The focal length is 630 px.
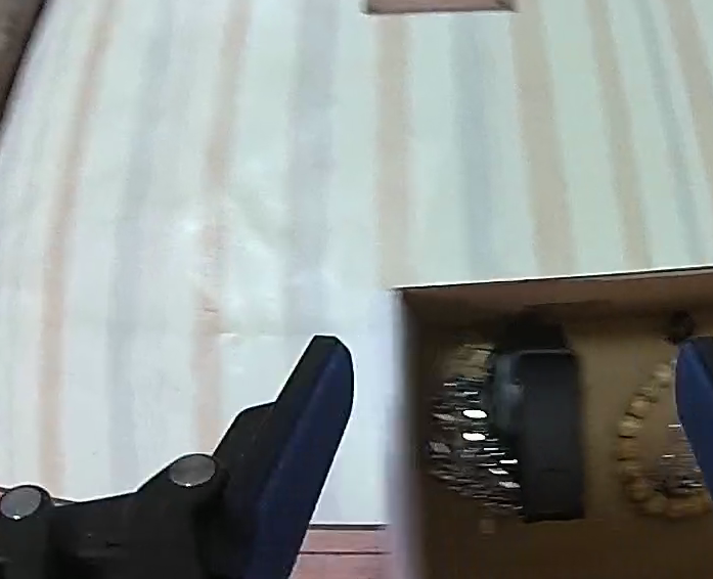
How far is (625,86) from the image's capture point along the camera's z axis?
260 mm

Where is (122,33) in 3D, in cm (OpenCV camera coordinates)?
(-13.2, -12.8, 30.2)

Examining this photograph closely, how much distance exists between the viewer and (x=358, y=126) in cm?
27.2

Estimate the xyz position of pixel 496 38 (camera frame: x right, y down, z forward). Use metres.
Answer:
(0.064, -0.118, 0.274)

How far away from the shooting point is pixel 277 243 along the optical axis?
0.266 meters

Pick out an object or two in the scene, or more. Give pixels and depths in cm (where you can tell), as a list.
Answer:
- wooden bead bracelet (629, 462)
- black watch (547, 429): 18.4 cm
- striped mat (506, 122): 26.3 cm

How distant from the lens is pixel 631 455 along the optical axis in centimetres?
22.2

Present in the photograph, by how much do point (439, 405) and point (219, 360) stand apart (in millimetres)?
91

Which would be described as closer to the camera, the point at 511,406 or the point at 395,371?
the point at 395,371

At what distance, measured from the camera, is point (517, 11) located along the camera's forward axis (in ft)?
0.903

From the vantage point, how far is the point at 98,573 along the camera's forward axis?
7.6cm

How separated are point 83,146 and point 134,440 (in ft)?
0.463

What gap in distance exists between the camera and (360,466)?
24.2 cm

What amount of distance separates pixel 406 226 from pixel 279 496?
7.24 inches

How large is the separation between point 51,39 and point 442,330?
26.8 cm

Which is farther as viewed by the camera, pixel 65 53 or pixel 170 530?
pixel 65 53

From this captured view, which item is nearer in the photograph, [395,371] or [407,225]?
[395,371]

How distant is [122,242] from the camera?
0.275 meters
